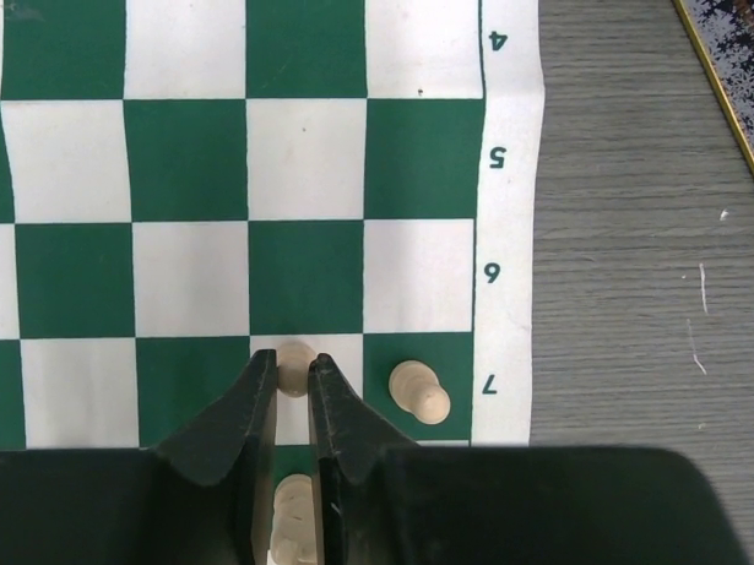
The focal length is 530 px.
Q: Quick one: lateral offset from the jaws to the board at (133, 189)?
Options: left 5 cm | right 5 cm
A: left 5 cm
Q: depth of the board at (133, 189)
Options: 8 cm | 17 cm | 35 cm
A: 17 cm
